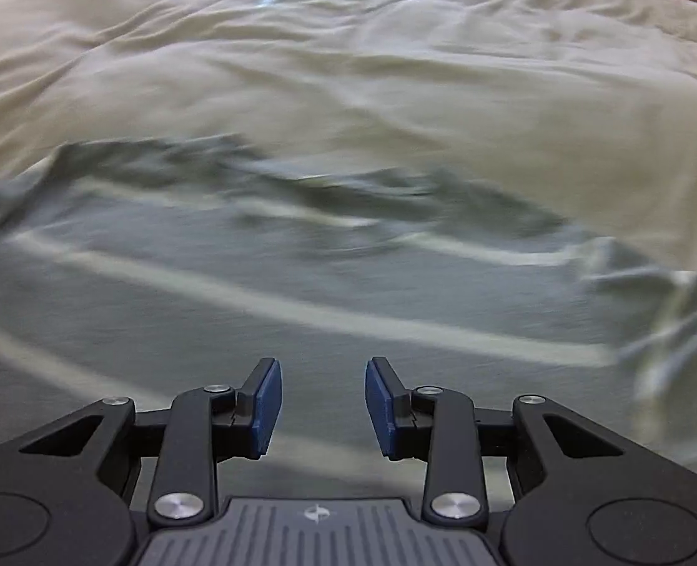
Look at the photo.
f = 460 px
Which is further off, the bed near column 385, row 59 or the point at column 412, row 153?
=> Of the bed near column 385, row 59 and the point at column 412, row 153, the one with the larger depth is the bed near column 385, row 59.
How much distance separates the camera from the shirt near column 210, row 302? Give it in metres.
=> The camera depth at the shirt near column 210, row 302 is 0.258 meters.
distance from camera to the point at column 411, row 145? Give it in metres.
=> Measured from the camera, the point at column 411, row 145 is 0.356 meters away.
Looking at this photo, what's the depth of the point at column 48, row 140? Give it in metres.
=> In this image, the depth of the point at column 48, row 140 is roughly 0.340 meters.
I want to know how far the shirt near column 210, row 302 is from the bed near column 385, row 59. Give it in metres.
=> The real-world distance between the shirt near column 210, row 302 and the bed near column 385, row 59 is approximately 0.315 meters.
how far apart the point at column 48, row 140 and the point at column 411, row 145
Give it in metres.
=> Taking depth into account, the point at column 48, row 140 and the point at column 411, row 145 are 0.317 meters apart.
